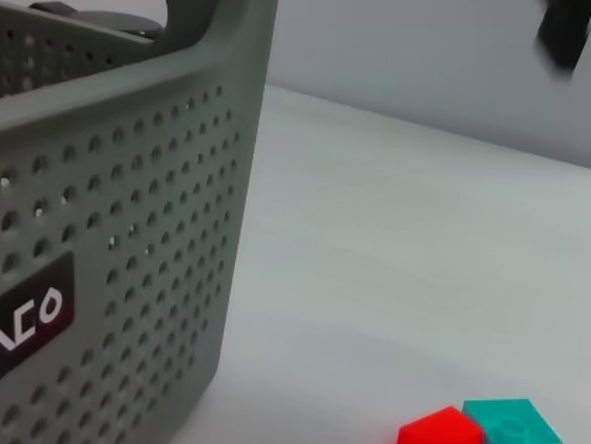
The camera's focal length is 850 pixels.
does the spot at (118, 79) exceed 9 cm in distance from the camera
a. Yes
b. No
a. Yes
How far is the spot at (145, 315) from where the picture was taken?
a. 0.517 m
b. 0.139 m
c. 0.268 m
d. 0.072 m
c. 0.268 m
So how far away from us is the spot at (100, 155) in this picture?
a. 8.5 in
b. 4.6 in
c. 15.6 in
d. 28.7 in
a. 8.5 in
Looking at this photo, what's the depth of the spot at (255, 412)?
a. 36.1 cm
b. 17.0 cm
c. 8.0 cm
a. 36.1 cm
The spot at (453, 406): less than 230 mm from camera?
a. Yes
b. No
b. No
